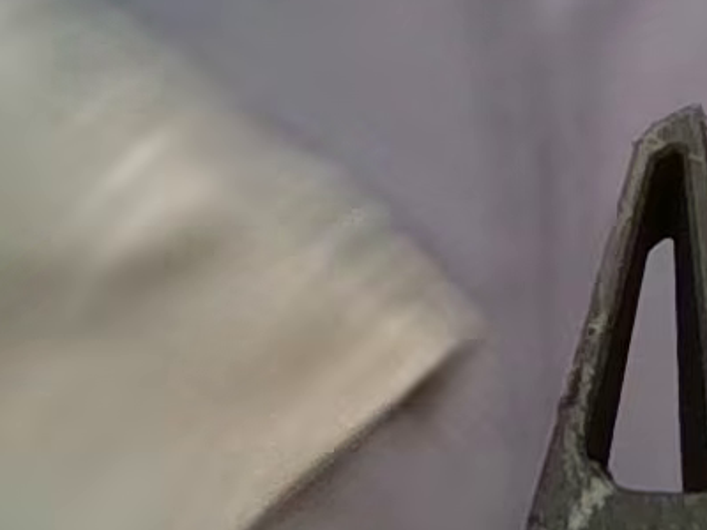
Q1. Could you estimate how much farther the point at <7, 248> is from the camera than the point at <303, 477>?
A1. 7.8 centimeters

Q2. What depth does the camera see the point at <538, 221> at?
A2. 45.0 centimeters

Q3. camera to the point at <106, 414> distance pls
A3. 48.1 centimeters

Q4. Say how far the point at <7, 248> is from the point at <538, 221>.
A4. 22.6 centimeters

